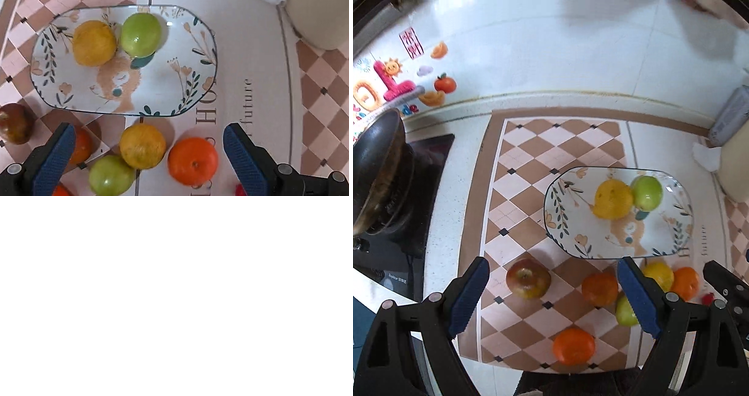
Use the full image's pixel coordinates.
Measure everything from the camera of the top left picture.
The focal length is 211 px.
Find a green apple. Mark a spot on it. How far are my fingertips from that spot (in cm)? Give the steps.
Where the fingertips would meet: pixel (150, 126), depth ≈ 12.9 cm
Green apple: pixel (141, 35), depth ≈ 25.7 cm
Ahead = object depth - fingertip depth = 25.7 - 12.9 = 12.8 cm
Right of the fingertips ≈ -1.0 cm
Down from the fingertips ≈ -7.7 cm
Straight-line distance = √(ahead² + right² + down²) = √(12.8² + (-1.0)² + (-7.7)²) = 15.0 cm
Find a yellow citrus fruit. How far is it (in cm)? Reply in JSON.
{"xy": [94, 42], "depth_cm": 25.6}
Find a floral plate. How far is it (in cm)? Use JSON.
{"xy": [184, 89], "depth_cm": 27.6}
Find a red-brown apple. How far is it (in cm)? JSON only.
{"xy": [14, 123], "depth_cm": 24.8}
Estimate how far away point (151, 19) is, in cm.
26.3
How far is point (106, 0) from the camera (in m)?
0.343
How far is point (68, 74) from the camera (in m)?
0.304
